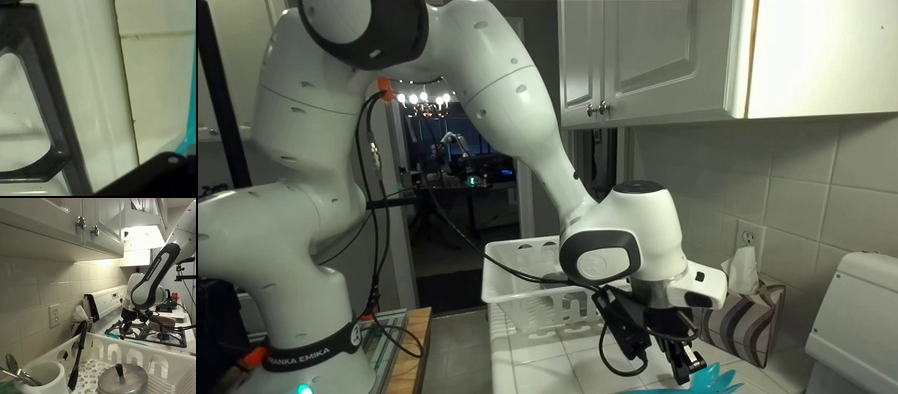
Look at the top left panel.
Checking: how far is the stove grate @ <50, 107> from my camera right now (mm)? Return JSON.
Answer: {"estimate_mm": 205}
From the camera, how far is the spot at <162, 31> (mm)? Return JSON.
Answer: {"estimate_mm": 163}
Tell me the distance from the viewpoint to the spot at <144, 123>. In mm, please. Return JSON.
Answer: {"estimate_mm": 200}
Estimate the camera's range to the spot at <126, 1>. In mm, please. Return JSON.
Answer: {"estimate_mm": 157}
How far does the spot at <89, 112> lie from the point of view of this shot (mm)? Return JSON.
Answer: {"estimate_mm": 207}
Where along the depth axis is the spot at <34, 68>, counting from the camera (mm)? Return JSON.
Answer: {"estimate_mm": 189}
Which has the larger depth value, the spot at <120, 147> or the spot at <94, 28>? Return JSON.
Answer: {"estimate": "spot at <120, 147>"}
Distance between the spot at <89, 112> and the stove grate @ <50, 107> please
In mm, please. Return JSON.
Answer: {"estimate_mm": 25}
